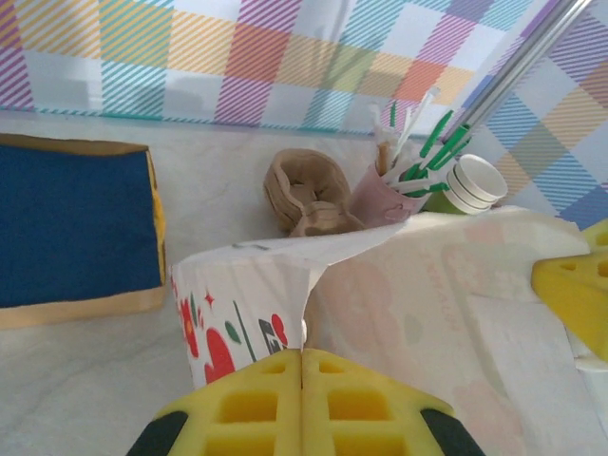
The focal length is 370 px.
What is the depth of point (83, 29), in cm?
47.3
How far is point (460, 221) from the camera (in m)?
0.170
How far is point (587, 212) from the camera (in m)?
0.703
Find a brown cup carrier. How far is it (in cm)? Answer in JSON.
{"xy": [307, 192], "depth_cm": 55.0}
